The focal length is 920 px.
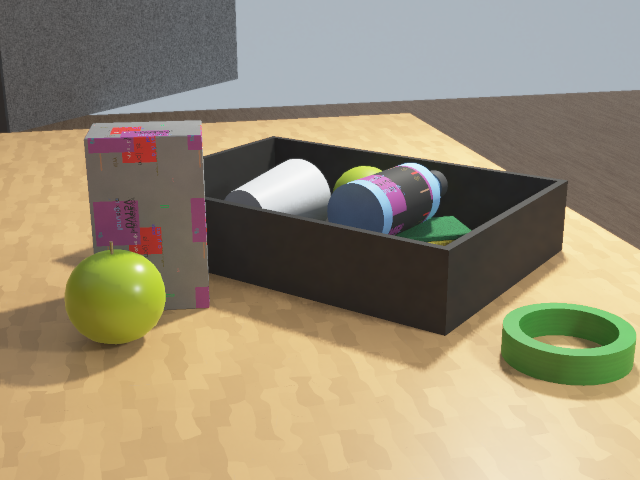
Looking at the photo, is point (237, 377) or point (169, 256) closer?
point (237, 377)

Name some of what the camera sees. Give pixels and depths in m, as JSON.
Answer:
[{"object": "box", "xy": [152, 201], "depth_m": 0.780}, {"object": "bottle", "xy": [388, 199], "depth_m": 0.832}]

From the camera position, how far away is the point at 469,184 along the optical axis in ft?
3.263

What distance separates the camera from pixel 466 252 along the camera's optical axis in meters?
0.764

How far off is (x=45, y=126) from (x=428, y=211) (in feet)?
14.140

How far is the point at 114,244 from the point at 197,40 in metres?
5.325

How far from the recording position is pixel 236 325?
78.2 cm

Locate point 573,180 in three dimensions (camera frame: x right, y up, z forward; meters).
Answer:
(1.044, 0.245, 3.785)

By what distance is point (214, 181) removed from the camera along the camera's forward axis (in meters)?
1.056

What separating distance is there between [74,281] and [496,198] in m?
0.468

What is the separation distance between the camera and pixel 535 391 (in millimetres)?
668

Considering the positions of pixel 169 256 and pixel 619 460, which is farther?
pixel 169 256

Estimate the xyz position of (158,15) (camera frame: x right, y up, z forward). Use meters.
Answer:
(-0.976, 1.356, 5.552)

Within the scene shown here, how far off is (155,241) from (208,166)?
0.873 ft

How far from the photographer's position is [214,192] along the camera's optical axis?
3.477 feet

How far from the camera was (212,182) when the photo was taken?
1054 millimetres

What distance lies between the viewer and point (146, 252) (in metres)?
0.793

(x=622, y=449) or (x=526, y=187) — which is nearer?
(x=622, y=449)
